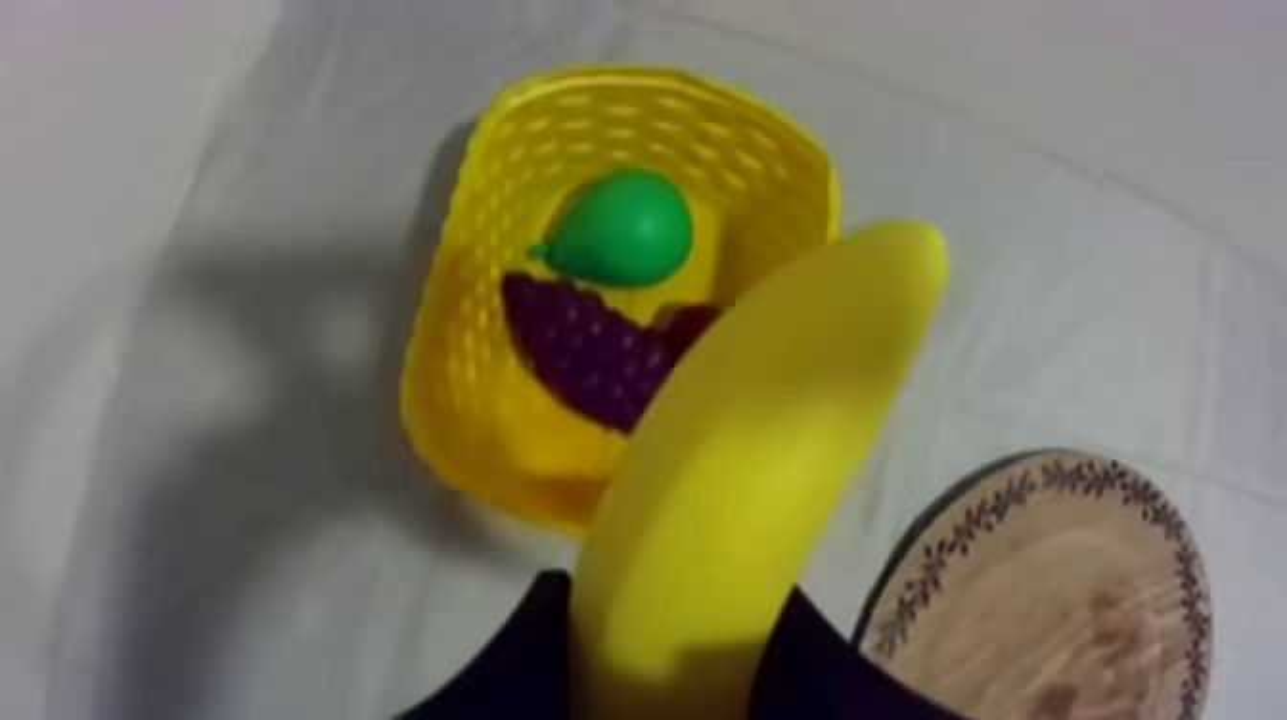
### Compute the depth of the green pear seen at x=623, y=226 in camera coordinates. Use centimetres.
41.4 centimetres

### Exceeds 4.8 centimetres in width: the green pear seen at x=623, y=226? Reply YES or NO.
YES

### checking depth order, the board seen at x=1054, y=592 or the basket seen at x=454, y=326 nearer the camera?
the basket

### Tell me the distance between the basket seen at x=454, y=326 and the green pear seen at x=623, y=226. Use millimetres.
112 millimetres

